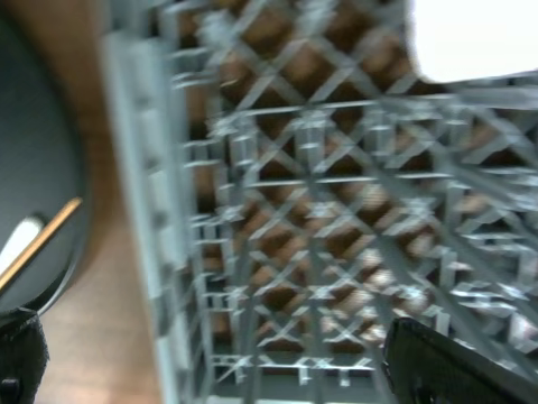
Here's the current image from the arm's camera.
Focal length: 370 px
Query: quick check: the round tray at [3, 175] left or right of the tool tip
Result: left
Query: fingertips to the round tray, forward component along the gripper's pointing direction only, in m? Number only.
Result: 0.248
